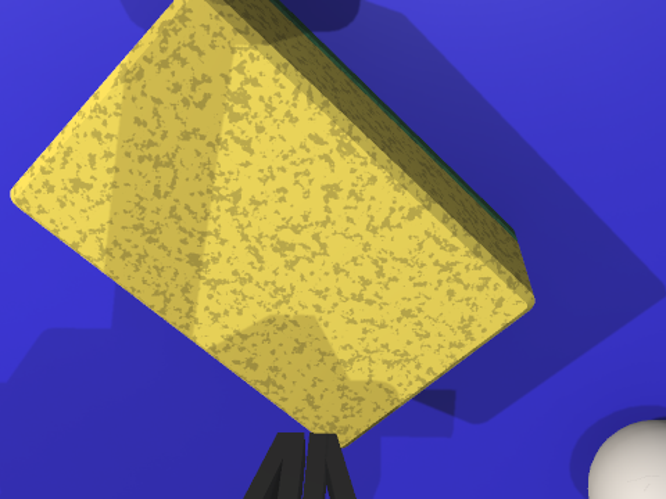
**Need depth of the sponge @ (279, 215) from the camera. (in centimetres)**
Depth: 17.7 cm.

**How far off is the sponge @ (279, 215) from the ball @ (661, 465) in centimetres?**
Straight line: 12.2 cm.

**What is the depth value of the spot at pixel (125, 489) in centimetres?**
I'd say 26.7 cm.

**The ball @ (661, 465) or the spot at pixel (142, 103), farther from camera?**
I think the ball @ (661, 465).

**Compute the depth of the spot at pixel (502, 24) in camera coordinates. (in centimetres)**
Around 18.9 cm.

